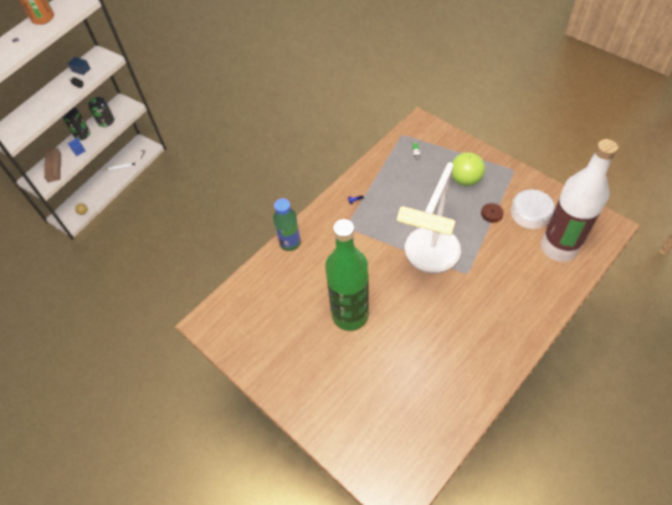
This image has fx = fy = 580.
Of the two, the bottle seen at (x=347, y=280) and the can seen at (x=532, y=209), the farther is the can.
Measured from the camera, the point at (x=338, y=286) is 100.2 centimeters away.
Of the two, the point at (x=273, y=292) and the point at (x=660, y=137), the farther is the point at (x=660, y=137).
A string stretched from the bottle seen at (x=347, y=280) to the can seen at (x=532, y=209) would measure 48.8 centimeters.
Seen from the camera, the point at (x=568, y=230) lies at a depth of 112.1 centimeters.
Taking depth into account, the point at (x=425, y=131) and the point at (x=338, y=286) are 59.2 centimeters apart.
Weighing the point at (x=425, y=131) against the point at (x=347, y=271) for camera distance, the nearer is the point at (x=347, y=271).
